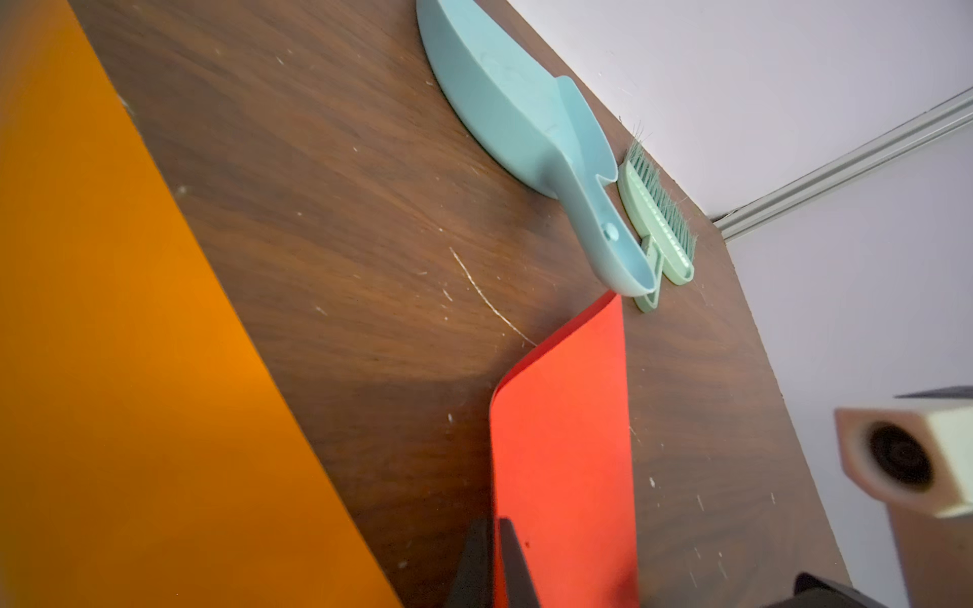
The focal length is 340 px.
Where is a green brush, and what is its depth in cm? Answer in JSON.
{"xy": [657, 218], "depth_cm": 30.1}
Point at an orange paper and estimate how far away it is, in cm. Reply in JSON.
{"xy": [559, 410], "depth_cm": 13.7}
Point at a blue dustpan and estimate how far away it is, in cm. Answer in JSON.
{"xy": [532, 138], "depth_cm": 15.8}
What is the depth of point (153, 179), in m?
0.08
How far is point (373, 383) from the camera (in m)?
0.10
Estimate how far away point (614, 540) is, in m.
0.14
